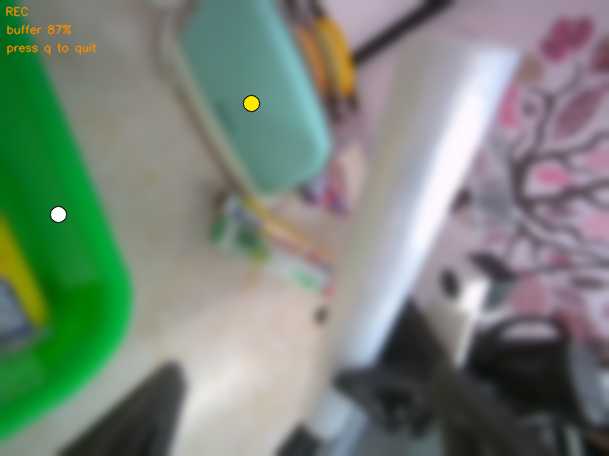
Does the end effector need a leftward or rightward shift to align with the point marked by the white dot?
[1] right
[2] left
[2] left
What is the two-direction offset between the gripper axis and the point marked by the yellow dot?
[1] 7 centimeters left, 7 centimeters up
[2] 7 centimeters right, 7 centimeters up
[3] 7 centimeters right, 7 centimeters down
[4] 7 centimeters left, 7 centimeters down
[1] 7 centimeters left, 7 centimeters up
